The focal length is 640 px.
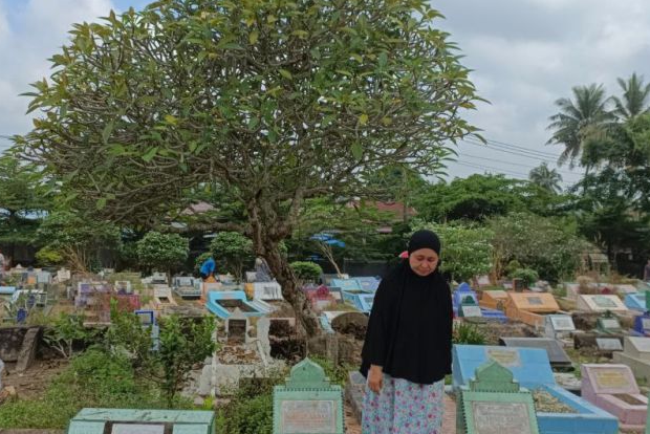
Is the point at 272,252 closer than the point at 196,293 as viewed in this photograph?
Yes

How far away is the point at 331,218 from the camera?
396 inches

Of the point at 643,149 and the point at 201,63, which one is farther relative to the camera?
the point at 643,149

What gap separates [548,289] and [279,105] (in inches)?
624

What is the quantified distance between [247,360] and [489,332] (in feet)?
16.8

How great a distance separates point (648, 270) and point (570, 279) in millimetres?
5457

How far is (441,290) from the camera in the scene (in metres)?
4.01

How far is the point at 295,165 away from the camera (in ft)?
20.2

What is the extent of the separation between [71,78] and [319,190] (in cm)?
268

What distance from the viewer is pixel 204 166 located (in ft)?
19.0

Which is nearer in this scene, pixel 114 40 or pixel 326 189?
pixel 114 40

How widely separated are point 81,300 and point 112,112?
29.2 ft

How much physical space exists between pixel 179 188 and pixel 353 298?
29.2 ft

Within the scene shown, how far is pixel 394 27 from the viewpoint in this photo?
5866mm

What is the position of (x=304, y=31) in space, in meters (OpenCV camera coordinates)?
(-0.17, -1.54, 5.27)

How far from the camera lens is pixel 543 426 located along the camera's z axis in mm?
5675

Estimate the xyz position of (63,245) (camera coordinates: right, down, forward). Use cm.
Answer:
(-952, 105, 2253)

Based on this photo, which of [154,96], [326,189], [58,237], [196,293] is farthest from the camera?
[58,237]

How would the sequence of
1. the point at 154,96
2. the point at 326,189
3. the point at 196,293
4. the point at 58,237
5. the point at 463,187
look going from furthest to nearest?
1. the point at 463,187
2. the point at 58,237
3. the point at 196,293
4. the point at 326,189
5. the point at 154,96

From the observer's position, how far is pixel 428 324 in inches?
154

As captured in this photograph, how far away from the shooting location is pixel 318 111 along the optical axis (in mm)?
5399

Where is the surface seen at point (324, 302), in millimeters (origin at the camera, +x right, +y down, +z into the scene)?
(-37, 1960, 14875)

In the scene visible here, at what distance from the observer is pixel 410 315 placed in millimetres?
3920
